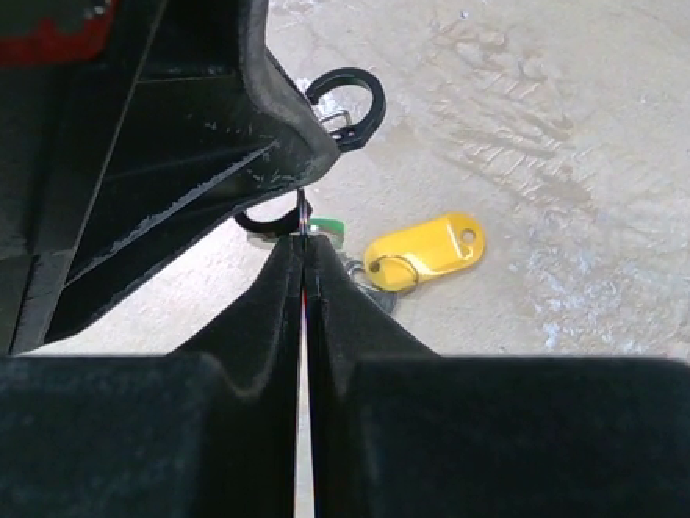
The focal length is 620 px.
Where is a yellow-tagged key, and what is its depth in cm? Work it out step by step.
Location: (407, 259)
Edge pixels: (367, 272), (482, 230)
Size in pixels = sqrt((482 - 367)^2 + (272 - 230)^2) = 122 px
Physical size: about 4.9 cm
Depth = focal length * physical size / size in pixels = 620 * 4.9 / 122 = 24.9 cm
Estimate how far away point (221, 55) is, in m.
0.07
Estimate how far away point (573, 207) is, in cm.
24.4
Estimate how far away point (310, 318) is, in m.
0.10
